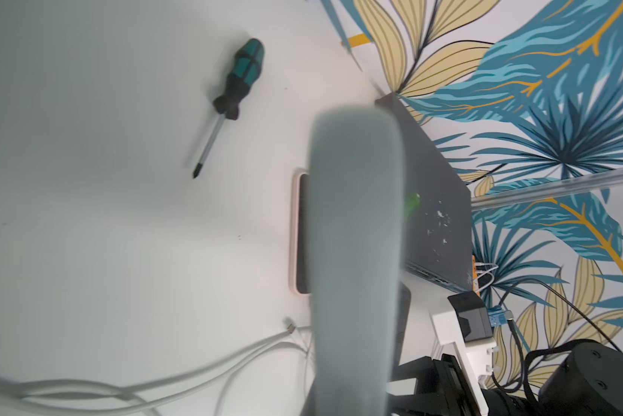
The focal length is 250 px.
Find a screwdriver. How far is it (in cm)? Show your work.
Position in the image: (245, 72)
Edges: (193, 178), (258, 40)
Apparent span = sqrt((258 - 193)**2 + (178 - 40)**2) = 153 px
Physical span ~ 16.7 cm
Depth = focal length * physical span / apparent span = 250 * 16.7 / 153 = 27.3 cm
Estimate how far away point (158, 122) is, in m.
0.227
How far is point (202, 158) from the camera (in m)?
0.246
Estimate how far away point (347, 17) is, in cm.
42.7
